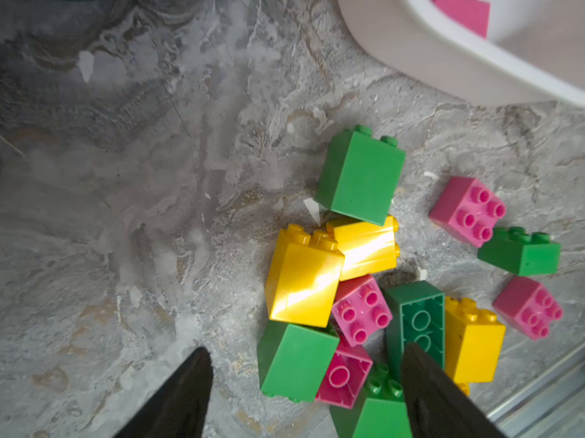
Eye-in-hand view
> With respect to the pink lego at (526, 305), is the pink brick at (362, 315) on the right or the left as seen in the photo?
left
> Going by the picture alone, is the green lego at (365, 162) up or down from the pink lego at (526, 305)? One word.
up
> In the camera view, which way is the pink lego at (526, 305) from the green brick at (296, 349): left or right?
right
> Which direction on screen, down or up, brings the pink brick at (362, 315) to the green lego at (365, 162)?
up
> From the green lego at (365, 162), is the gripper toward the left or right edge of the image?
left
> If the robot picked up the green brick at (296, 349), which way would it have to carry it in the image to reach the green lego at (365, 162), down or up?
up
